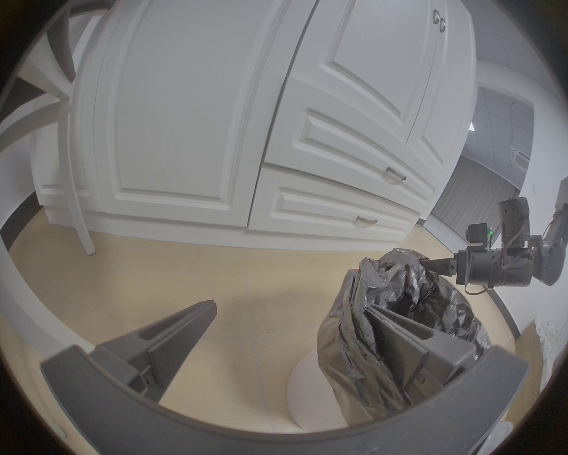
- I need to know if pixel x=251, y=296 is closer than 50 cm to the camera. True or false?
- True
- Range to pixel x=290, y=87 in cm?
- 22.6 cm
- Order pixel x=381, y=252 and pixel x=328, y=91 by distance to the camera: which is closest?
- Pixel x=328, y=91
